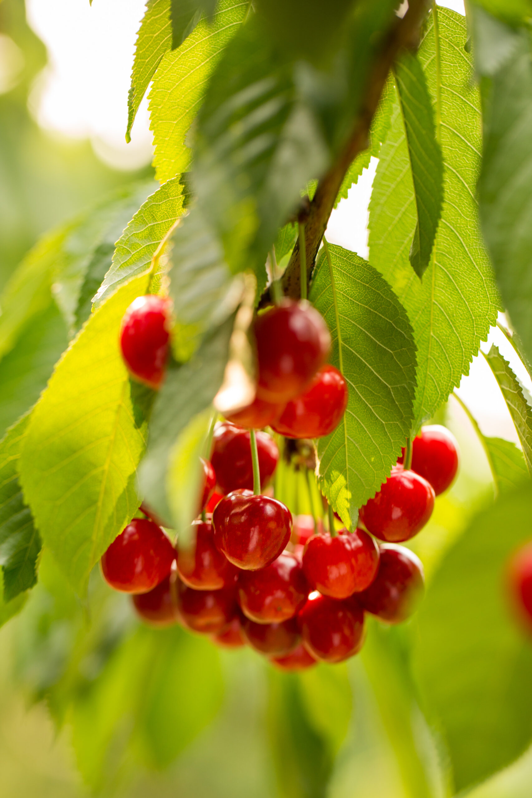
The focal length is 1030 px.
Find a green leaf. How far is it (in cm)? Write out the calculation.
Position in the image: (458, 240)
Endpoints: (417, 429), (439, 7)
Size in pixels = √((439 − 417)² + (429 − 7)²) = 423 px
Actual size ≈ 13.5 cm
Depth = focal length × actual size ÷ size in pixels = 1030 × 13.5 ÷ 423 = 32.9 cm
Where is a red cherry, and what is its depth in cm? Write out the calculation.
Position in the image: (289, 349)
Endpoints: (275, 402), (301, 301)
Size in pixels = √((301 − 275)² + (402 − 301)²) = 104 px
Actual size ≈ 2.3 cm
Depth = focal length × actual size ÷ size in pixels = 1030 × 2.3 ÷ 104 = 22.8 cm
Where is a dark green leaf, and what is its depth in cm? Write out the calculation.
Position in the image: (365, 376)
Endpoints: (356, 522), (361, 258)
Size in pixels = √((361 − 356)² + (522 − 258)²) = 264 px
Actual size ≈ 8.0 cm
Depth = focal length × actual size ÷ size in pixels = 1030 × 8.0 ÷ 264 = 31.2 cm
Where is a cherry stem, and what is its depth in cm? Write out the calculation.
Position in the image: (302, 260)
Endpoints: (301, 222), (304, 298)
Size in pixels = √((304 − 301)² + (298 − 222)²) = 76 px
Actual size ≈ 2.0 cm
Depth = focal length × actual size ÷ size in pixels = 1030 × 2.0 ÷ 76 = 27.1 cm
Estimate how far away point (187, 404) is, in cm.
21.8
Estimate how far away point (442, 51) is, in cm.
32.2
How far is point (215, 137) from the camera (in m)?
0.22
